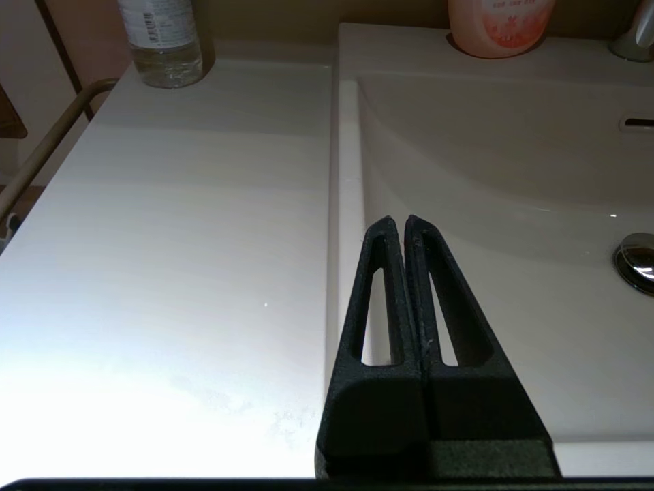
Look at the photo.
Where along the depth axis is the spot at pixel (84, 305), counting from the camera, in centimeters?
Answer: Maybe 29.5 cm.
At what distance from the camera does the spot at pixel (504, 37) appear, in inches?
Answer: Roughly 15.9 in.
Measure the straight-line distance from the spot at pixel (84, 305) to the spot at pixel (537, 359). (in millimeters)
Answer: ~326 mm
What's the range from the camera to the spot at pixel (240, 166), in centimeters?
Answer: About 39.1 cm.
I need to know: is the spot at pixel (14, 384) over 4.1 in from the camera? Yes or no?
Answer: Yes
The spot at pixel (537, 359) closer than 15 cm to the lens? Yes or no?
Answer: No
